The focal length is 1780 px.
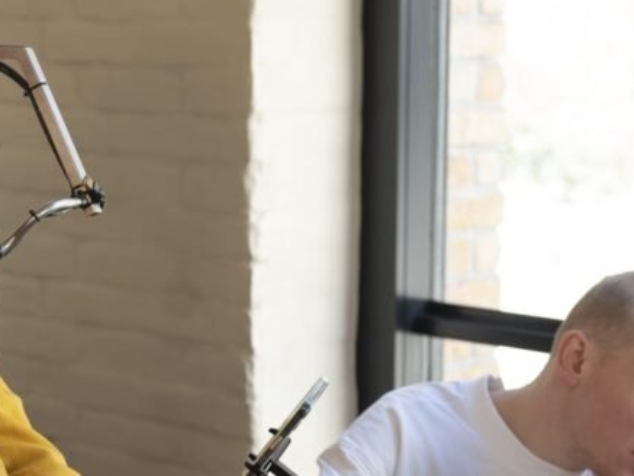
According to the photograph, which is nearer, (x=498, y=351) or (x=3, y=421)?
(x=3, y=421)

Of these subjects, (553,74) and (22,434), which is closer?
(22,434)

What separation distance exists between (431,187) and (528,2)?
1.15 feet

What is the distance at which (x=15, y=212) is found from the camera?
3272 millimetres

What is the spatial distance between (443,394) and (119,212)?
2.82 ft

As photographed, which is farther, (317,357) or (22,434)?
(317,357)

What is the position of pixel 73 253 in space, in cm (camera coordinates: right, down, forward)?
(-44, 3, 318)

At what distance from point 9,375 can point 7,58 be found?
1116 mm

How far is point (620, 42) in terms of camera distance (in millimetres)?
2875

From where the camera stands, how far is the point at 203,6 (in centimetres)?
295

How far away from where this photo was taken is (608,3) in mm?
2887

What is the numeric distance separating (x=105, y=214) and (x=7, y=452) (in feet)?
3.16

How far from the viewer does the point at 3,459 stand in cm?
221

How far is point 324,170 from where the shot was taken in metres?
3.02

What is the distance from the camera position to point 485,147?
10.00ft

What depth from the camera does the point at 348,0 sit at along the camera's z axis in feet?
9.97

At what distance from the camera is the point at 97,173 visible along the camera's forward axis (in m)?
3.13

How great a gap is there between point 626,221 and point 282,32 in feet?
2.08

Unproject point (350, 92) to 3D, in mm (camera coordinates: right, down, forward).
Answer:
(56, -248, 3059)

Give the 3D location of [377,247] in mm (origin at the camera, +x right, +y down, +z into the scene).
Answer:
(105, 17, 3083)

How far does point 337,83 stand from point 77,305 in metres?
0.62
